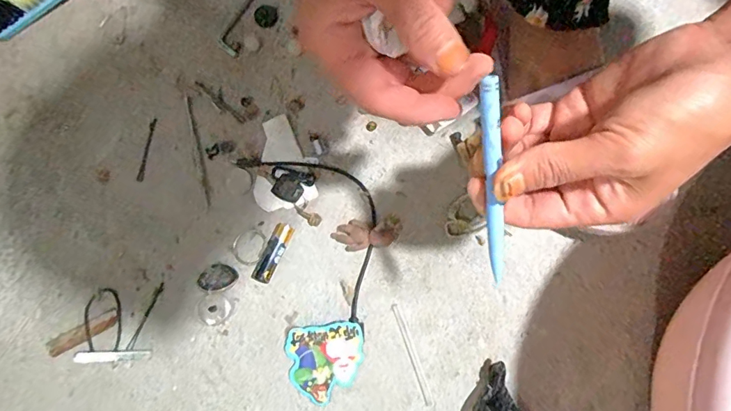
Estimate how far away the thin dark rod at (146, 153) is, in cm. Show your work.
Edges: (154, 117), (139, 182)
Real size ≈ 5.7 cm
Size in the image = √((154 − 139)² + (182 − 117)²) = 67 px
Focal length ≈ 450 px
Depth = focal length × real size ÷ size in the image = 450 × 5.7 ÷ 67 = 38.3 cm
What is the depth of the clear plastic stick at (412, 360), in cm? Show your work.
Edges: (394, 303), (431, 406)
Real size ≈ 8.7 cm
Size in the image = √((431 − 394)² + (406 − 303)²) = 109 px
Depth = focal length × real size ÷ size in the image = 450 × 8.7 ÷ 109 = 35.9 cm
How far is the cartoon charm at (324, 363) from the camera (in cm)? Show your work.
Edges: (324, 324), (324, 406)
Real size ≈ 6.4 cm
Size in the image = 406 − 324 = 82 px
Depth = focal length × real size ÷ size in the image = 450 × 6.4 ÷ 82 = 35.1 cm
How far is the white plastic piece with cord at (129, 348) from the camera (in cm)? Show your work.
Edges: (72, 360), (164, 282)
Real size ≈ 9.6 cm
Size in the image = √((164 − 72)² + (360 − 282)²) = 121 px
Depth = focal length × real size ÷ size in the image = 450 × 9.6 ÷ 121 = 35.7 cm
